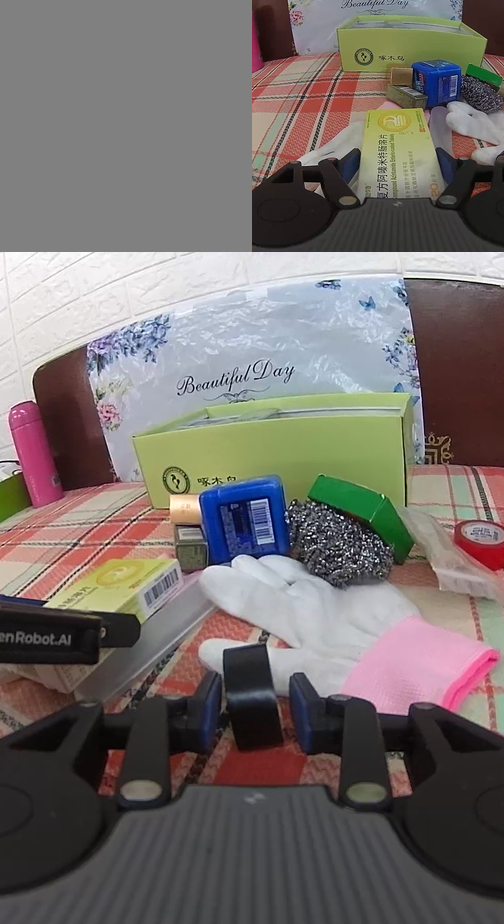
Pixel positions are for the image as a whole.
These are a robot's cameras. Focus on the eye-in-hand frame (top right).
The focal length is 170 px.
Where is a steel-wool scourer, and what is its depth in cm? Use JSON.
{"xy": [482, 94], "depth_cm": 21.7}
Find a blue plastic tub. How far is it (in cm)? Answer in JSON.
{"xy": [436, 83], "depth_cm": 21.4}
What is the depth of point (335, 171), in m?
0.08
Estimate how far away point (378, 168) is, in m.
0.12
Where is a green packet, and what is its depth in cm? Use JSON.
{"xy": [484, 74], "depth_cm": 23.1}
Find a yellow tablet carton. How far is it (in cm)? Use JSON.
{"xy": [399, 151], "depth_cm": 13.6}
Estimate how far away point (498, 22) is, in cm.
41.1
